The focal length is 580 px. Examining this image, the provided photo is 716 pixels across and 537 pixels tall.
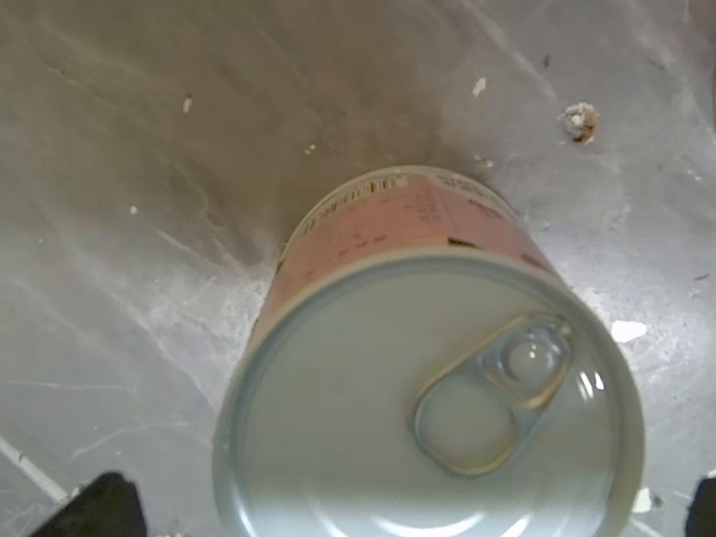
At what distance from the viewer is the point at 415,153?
14.9cm

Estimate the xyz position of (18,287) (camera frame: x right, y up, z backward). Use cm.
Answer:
(-9.0, -0.3, -16.5)

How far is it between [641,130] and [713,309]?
0.06 meters

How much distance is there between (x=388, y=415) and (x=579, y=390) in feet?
0.11

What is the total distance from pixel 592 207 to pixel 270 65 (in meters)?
0.09

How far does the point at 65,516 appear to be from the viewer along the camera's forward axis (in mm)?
94

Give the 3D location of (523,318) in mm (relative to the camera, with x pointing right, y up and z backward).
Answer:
(29, -7, -99)

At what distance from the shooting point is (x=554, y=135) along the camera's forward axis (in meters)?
0.15

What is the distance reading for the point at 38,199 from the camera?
0.16 metres

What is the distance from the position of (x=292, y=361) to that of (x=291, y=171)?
2.48 inches

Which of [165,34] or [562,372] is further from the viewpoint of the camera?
[165,34]

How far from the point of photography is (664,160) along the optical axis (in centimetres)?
14.8

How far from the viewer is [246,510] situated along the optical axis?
11.3cm

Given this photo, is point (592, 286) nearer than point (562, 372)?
No

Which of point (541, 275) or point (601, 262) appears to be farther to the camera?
point (601, 262)

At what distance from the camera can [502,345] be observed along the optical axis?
0.331ft

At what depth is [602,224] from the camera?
0.507ft
